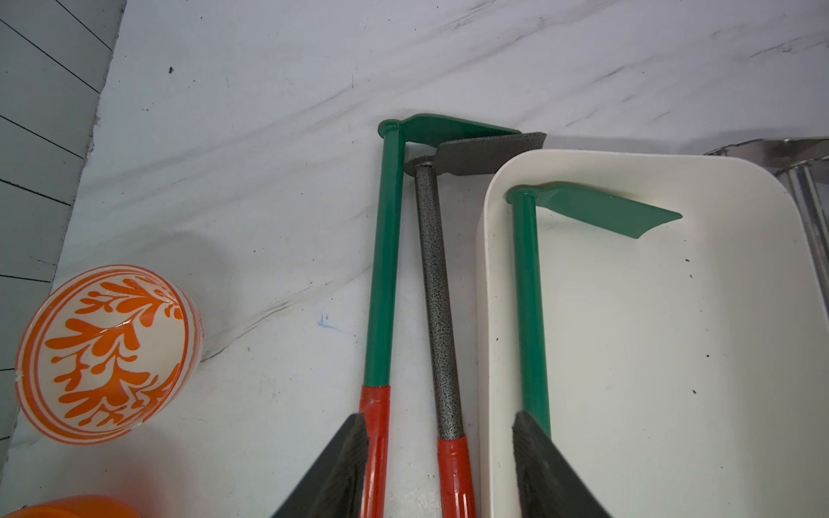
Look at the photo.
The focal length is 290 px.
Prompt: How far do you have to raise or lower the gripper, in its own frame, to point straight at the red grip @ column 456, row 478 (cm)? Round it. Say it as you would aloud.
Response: down by sixteen centimetres

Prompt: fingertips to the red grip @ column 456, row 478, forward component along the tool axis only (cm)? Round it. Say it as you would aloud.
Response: seven centimetres

